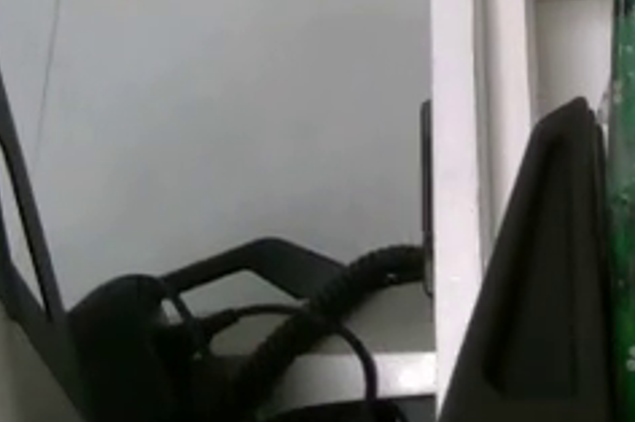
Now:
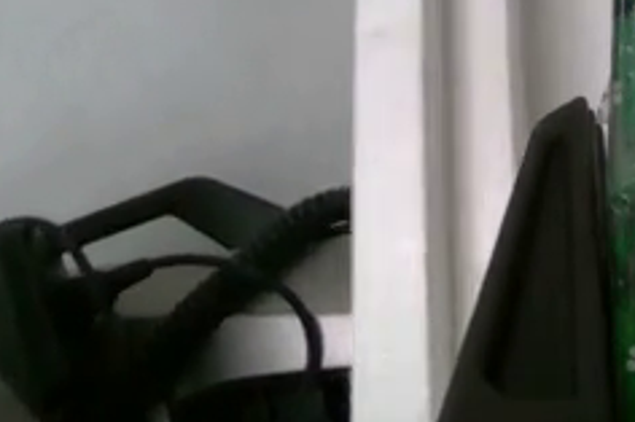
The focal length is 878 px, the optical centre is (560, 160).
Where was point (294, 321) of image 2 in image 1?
[354, 358]
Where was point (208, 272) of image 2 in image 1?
[283, 319]
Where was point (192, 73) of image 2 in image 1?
[251, 137]
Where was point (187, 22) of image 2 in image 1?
[246, 91]
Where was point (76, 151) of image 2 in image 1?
[149, 206]
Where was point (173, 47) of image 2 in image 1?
[234, 113]
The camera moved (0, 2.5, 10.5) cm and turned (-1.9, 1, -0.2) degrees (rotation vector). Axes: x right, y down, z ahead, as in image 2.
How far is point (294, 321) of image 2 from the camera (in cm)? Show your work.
Same point in image 1: (354, 358)
Lens distortion: small
Without the rotation = (354, 358) rotated by (1.9, -1, 0.2) degrees = (339, 328)
Shift in x = 339 − 294 = 45 px
Pixels from centre = 339 − 560 = -221 px
Depth = (focal length × move right − pixels from centre × move ahead) / shift = (878 × 0 − (-221) × 10.5) / 45 = (0 − (-2320.5)) / 45 = 2320.5 / 45 = 51.6 cm
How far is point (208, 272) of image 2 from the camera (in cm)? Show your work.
Same point in image 1: (283, 319)
Lens distortion: small
Without the rotation = (283, 319) rotated by (1.9, -1, 0.2) degrees = (267, 289)
Shift in x = 267 − 208 = 59 px
Pixels from centre = 267 − 560 = -293 px
Depth = (focal length × move right − pixels from centre × move ahead) / shift = (878 × 0 − (-293) × 10.5) / 59 = (0 − (-3076.5)) / 59 = 3076.5 / 59 = 52.1 cm
